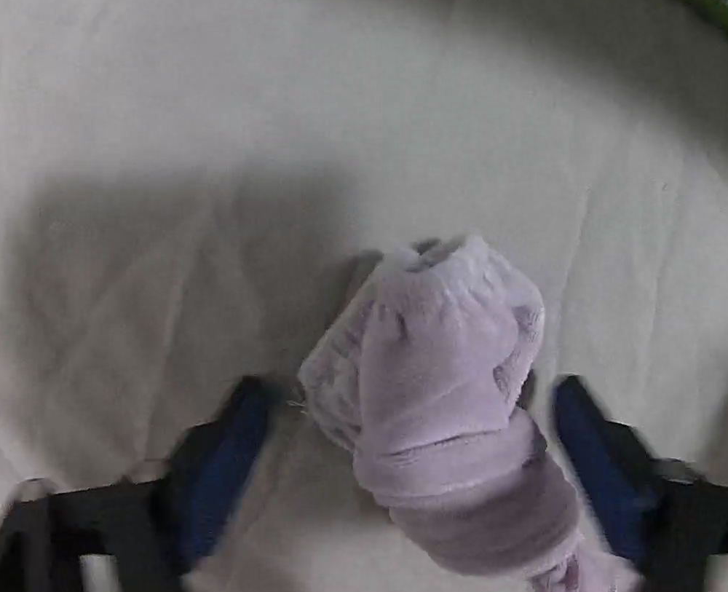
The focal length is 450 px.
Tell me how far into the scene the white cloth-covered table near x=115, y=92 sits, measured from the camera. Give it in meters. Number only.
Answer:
0.116
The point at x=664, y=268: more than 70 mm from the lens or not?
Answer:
yes
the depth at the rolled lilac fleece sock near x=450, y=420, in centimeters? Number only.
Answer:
8.9
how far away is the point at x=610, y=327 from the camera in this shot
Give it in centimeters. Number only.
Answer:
13.1
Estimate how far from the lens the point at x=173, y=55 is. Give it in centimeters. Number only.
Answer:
11.3
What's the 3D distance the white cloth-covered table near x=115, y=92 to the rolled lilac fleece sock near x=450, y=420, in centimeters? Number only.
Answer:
13.5
